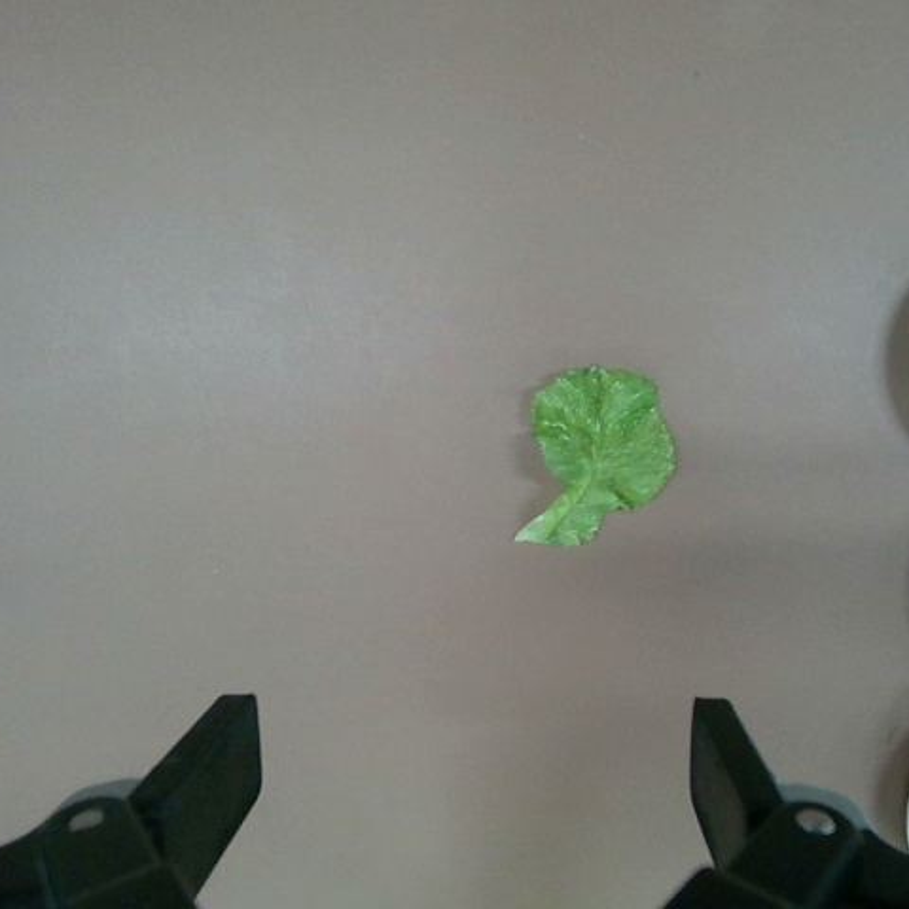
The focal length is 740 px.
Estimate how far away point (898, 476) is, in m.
0.638
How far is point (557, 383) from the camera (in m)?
0.611
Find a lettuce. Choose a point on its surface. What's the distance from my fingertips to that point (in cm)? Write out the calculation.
Where the fingertips would meet: pixel (475, 740), depth ≈ 16.4 cm
Lettuce: pixel (601, 430), depth ≈ 61.0 cm
Forward = object depth - fingertip depth = 61.0 - 16.4 = 44.6 cm
Right of the fingertips ≈ 7.7 cm
Down from the fingertips ≈ -8.9 cm
Straight-line distance = √(forward² + right² + down²) = √(44.6² + 7.7² + (-8.9)²) = 46.1 cm
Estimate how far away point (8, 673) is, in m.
0.629
